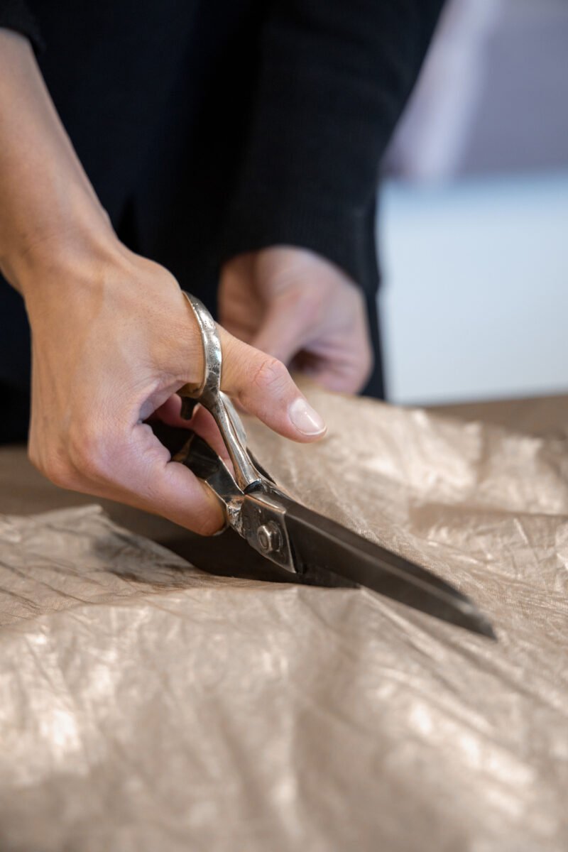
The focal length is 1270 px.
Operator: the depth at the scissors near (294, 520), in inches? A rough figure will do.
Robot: 20 in
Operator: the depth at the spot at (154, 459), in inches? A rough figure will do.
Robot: 21 in
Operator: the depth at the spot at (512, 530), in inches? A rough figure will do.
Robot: 23 in
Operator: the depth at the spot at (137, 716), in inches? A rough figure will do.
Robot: 17 in
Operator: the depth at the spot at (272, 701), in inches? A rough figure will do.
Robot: 17 in
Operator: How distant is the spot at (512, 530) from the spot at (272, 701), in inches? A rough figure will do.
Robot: 7 in
